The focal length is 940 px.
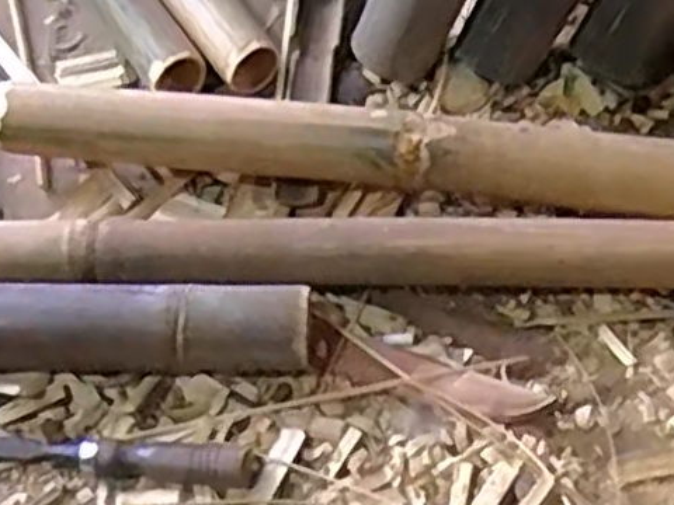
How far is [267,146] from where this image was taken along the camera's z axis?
2.248ft

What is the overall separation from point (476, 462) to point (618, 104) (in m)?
0.33

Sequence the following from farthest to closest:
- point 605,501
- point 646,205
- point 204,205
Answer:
point 204,205, point 646,205, point 605,501

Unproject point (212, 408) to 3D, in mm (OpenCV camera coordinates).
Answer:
(-82, 103, 622)

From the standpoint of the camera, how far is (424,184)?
679 millimetres

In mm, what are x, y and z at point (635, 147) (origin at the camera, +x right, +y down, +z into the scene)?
(206, -72, 656)

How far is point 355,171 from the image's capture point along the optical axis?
2.295 feet

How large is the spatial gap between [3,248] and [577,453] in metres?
0.41

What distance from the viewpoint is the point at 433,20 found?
2.443ft

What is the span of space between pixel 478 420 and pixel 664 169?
8.63 inches

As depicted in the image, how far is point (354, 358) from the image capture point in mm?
642

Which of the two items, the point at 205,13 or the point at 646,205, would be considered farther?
the point at 205,13

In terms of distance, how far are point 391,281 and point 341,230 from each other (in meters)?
0.05

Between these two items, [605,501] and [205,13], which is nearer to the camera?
[605,501]

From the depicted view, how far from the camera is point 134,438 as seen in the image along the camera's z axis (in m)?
0.61

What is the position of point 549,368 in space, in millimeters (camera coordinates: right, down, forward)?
(144, 78, 640)

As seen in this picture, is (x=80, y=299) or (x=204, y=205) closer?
(x=80, y=299)

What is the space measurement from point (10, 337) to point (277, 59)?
1.031 feet

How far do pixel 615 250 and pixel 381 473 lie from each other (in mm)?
214

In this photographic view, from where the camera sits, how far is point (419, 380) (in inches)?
24.90

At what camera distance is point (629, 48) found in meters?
0.74

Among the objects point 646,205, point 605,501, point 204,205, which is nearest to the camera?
point 605,501

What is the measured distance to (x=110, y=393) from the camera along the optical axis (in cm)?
63.0
